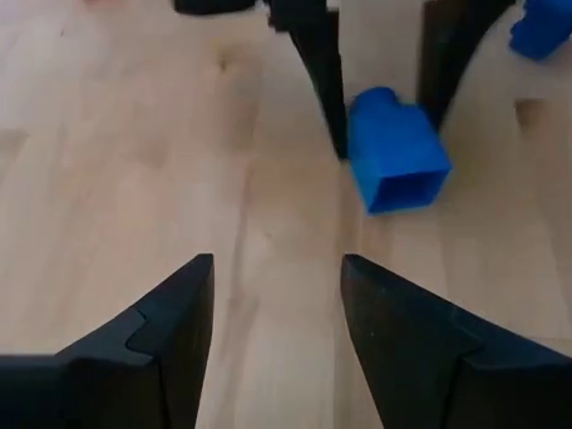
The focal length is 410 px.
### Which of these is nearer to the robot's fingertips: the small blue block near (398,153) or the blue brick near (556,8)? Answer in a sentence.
Between the small blue block near (398,153) and the blue brick near (556,8), my fingertips are closest to the small blue block.

